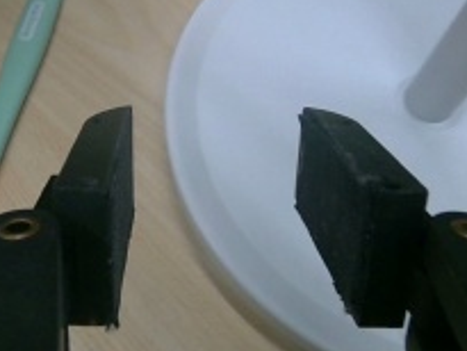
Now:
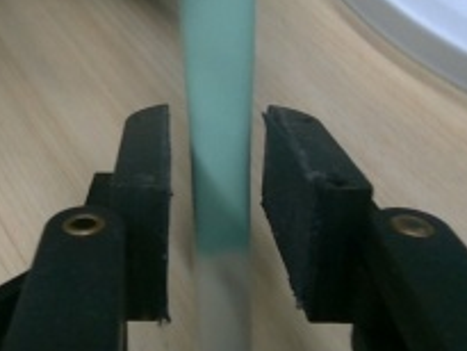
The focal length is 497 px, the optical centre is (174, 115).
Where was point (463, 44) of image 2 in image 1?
[292, 321]
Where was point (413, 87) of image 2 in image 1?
[261, 346]
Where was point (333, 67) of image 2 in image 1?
[198, 328]
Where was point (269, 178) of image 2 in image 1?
on the gripper
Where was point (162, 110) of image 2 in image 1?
on the gripper
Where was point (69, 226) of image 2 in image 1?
on the gripper
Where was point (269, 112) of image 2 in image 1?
on the gripper
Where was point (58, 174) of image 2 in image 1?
out of view
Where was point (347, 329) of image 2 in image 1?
on the gripper
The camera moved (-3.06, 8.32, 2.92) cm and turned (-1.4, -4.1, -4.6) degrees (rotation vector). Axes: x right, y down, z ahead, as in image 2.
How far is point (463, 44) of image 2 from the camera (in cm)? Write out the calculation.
Match in image 1: (292, 321)
Lens distortion: small
With the camera's turn undone = (292, 321) rotated by (1.4, 4.1, 4.6) degrees = (312, 321)
Disparity in y = 321 − 44 = 277 px
Pixels from centre = 321 − 115 = 206 px
Depth = (focal length × move down − pixels from centre × move ahead) / disparity = (497 × 8.32 − 206 × 2.92) / 277 = (4135.04 − 601.52) / 277 = 3533.52 / 277 = 12.8 cm
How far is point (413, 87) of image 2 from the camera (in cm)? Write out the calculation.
Match in image 1: (261, 346)
Lens distortion: small
With the camera's turn undone = (261, 346) rotated by (1.4, 4.1, 4.6) degrees = (278, 342)
Disparity in y = 342 − 87 = 255 px
Pixels from centre = 342 − 115 = 227 px
Depth = (focal length × move down − pixels from centre × move ahead) / disparity = (497 × 8.32 − 227 × 2.92) / 255 = (4135.04 − 662.84) / 255 = 3472.2 / 255 = 13.6 cm
